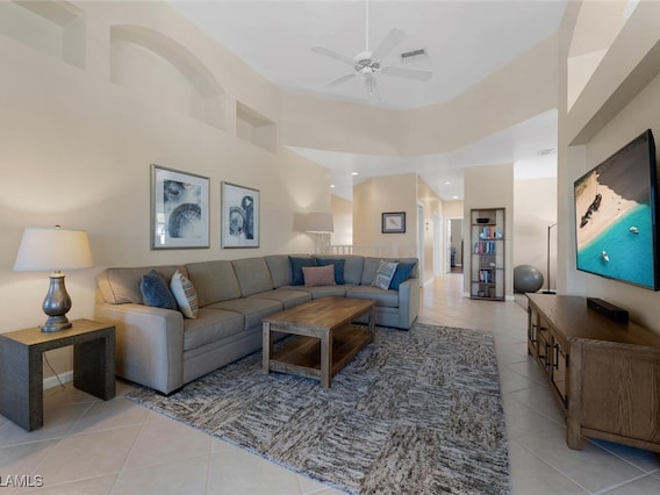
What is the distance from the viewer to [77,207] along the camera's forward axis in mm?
2401

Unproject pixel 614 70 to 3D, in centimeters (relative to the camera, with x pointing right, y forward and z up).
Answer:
(179, 185, 112)

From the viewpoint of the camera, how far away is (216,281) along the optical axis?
128 inches

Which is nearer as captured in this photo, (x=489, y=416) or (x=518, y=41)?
(x=489, y=416)

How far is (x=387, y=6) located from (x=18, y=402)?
165 inches

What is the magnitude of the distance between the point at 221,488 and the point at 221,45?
4290mm

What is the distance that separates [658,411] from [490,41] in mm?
3745

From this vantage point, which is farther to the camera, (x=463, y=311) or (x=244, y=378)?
(x=463, y=311)

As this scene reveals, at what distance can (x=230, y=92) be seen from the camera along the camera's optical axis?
3.82 metres

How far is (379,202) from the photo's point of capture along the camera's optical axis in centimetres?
682

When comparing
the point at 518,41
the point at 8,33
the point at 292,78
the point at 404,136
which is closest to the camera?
the point at 8,33

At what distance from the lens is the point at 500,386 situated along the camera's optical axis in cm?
227

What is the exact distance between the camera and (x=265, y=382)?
2325 mm

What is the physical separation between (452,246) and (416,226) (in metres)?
7.51

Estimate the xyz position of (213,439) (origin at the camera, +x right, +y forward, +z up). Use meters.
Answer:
(-0.65, 1.68, -1.07)

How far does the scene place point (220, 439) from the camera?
1.67 m

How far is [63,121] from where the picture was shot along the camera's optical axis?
2.31 meters

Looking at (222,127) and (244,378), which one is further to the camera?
(222,127)

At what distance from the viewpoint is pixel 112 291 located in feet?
8.05

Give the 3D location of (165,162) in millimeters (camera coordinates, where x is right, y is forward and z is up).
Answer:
(-1688, 3105, 880)

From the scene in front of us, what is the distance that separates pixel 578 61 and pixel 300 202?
13.2 ft

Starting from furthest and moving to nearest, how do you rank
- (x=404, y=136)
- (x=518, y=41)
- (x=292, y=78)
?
1. (x=404, y=136)
2. (x=292, y=78)
3. (x=518, y=41)

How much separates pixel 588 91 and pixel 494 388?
2.40 metres
